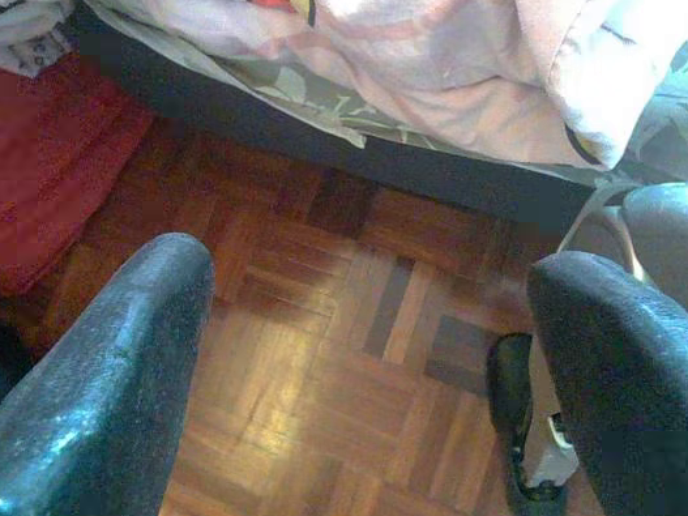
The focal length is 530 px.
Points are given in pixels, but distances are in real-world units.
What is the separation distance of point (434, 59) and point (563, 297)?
21.6 centimetres

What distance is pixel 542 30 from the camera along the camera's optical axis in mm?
198

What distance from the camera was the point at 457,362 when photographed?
62.7 centimetres

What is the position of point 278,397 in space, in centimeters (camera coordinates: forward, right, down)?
(65.0, -8.1, 17.0)

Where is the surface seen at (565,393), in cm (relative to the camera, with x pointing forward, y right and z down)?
(9.2, 3.8, 2.3)

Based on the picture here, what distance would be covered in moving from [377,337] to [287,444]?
167 mm

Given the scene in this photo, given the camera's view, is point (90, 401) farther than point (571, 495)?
No

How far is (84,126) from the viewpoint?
2.153ft

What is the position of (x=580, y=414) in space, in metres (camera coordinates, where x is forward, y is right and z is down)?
(0.086, 0.038, 0.025)

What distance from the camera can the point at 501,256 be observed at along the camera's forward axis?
64.1 cm

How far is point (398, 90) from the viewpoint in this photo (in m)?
0.313

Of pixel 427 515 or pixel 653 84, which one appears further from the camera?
pixel 427 515

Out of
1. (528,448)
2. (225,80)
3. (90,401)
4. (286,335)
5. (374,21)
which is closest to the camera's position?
(90,401)

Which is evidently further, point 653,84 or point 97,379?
point 653,84

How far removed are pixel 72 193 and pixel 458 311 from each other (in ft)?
1.695

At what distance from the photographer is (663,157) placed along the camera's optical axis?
13.37 inches

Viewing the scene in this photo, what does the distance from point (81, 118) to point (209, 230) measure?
8.34 inches

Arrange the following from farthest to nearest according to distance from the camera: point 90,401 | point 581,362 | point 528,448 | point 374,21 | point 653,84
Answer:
point 528,448 > point 374,21 > point 653,84 > point 581,362 > point 90,401

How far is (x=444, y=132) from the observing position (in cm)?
32.8

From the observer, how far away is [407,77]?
29.4 cm

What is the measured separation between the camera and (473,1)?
23.9cm

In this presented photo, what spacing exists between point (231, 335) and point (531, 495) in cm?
39.1
